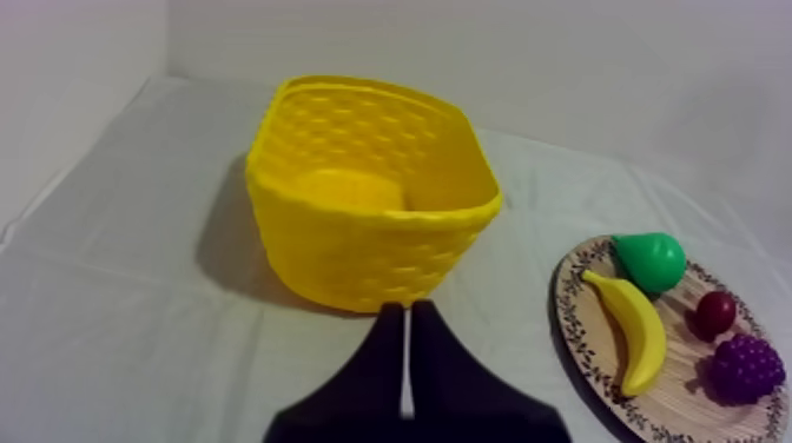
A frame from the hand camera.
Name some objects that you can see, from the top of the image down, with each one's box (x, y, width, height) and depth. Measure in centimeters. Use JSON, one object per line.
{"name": "yellow plastic basket", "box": [246, 77, 256, 235], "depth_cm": 49.3}
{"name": "green toy pear", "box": [613, 232, 73, 68], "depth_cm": 42.7}
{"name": "round patterned plate", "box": [554, 236, 234, 207], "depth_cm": 33.3}
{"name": "yellow toy banana", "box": [582, 270, 85, 126], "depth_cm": 36.3}
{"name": "red toy cherry", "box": [695, 291, 42, 46], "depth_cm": 39.7}
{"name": "purple toy grapes", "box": [710, 333, 76, 71], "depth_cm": 32.6}

